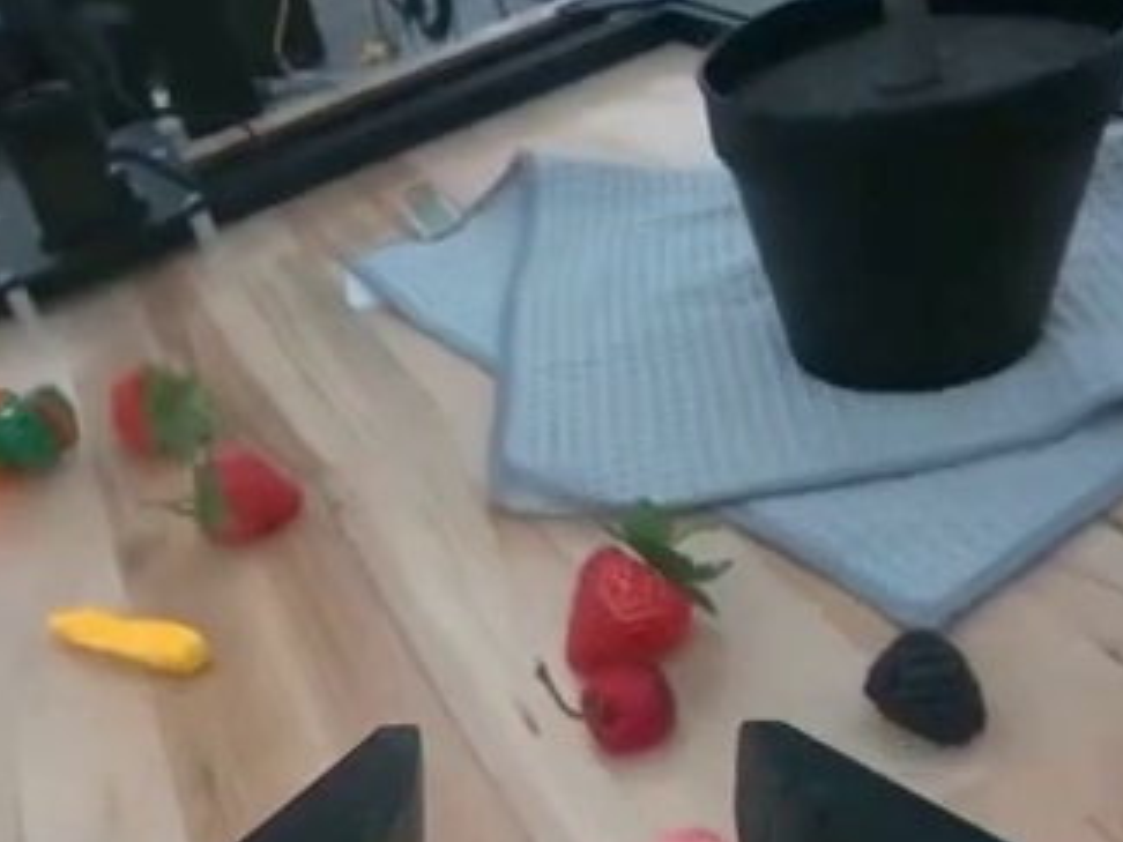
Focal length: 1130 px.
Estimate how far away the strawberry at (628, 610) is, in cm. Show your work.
Real size ≈ 4.1 cm
Opposite edges: (579, 673), (678, 549)
Apparent size = √((678 − 579)² + (673 − 549)²) = 159 px
Depth = focal length × real size / apparent size = 1130 × 4.1 / 159 = 29.1 cm
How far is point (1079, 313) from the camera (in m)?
0.36
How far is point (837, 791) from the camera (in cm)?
8.7
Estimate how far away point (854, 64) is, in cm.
35.3
